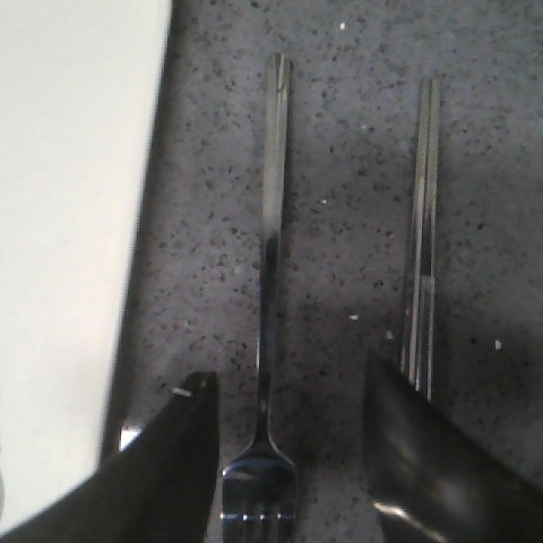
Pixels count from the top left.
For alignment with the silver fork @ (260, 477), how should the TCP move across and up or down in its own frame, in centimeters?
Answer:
Move the gripper 1.1 cm to the left and 6.0 cm down.
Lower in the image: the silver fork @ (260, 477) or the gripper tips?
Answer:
The silver fork @ (260, 477) is lower in the image.
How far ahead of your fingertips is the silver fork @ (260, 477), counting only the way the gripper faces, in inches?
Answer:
About 1.9 in.
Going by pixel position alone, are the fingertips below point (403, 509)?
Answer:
No.
